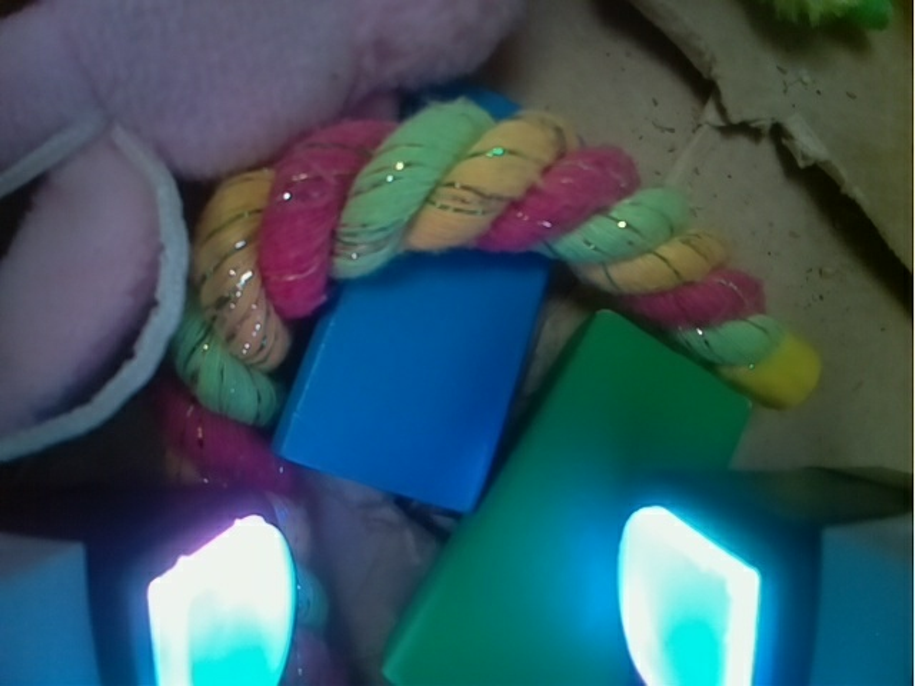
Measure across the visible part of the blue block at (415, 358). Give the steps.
Real size ~ 3.1 cm
Endpoints: (318, 326), (513, 391)
Size in pixels = sqrt((513 - 318)**2 + (391 - 326)**2) = 206 px
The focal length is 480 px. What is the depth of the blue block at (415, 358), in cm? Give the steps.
Distance from the camera = focal length * real size / size in pixels = 480 * 3.1 / 206 = 7.2 cm
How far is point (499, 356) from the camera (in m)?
0.073
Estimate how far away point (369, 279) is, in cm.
6.9
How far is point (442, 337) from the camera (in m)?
0.071
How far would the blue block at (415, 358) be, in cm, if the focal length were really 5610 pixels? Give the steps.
Distance from the camera = focal length * real size / size in pixels = 5610 * 3.1 / 206 = 84.4 cm
